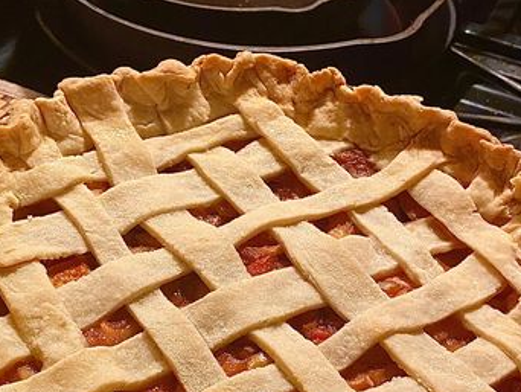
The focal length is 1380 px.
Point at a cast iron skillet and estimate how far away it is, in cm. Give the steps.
Position in the image: (172, 41)
Edge pixels: (44, 0), (447, 14)
Size in pixels = sqrt((447 - 44)^2 + (14 - 0)^2) = 403 px
Real size: about 22.1 cm
Depth = focal length * real size / size in pixels = 1380 * 22.1 / 403 = 75.7 cm
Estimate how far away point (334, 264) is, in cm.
57.1
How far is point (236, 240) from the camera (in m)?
0.577
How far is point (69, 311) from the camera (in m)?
0.544
